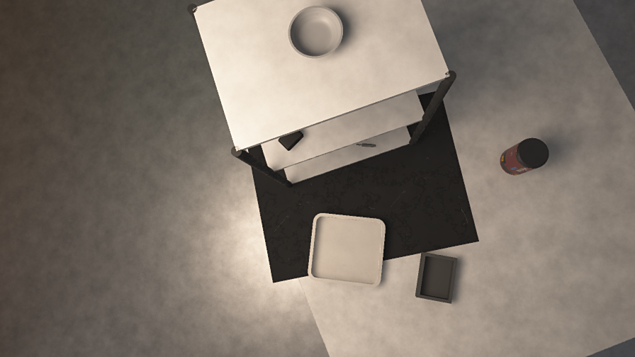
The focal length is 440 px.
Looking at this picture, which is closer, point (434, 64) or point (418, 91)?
point (434, 64)

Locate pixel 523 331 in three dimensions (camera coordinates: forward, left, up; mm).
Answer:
(996, -470, -349)

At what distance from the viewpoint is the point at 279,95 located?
627 mm

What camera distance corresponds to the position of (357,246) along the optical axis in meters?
1.052

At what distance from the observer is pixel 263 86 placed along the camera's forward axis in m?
0.631

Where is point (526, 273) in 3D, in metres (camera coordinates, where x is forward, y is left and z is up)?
(1.010, -0.484, -0.219)

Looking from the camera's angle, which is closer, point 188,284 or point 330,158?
point 330,158

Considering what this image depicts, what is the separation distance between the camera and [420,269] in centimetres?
100.9

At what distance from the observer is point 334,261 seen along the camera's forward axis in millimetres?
1053

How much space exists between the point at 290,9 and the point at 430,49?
21.2 cm

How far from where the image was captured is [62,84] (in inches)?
73.42

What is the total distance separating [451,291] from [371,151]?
37.6 cm

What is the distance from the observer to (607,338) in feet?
3.203

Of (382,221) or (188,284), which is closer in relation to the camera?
(382,221)

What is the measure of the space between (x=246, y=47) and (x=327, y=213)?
507mm

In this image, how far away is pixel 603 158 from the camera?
1023mm

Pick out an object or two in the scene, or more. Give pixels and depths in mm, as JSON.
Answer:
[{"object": "charger", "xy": [290, 139], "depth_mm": 838}, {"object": "bowl", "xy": [315, 32], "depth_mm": 629}, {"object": "tray", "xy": [436, 278], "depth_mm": 1025}]

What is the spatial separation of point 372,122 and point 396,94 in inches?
9.18
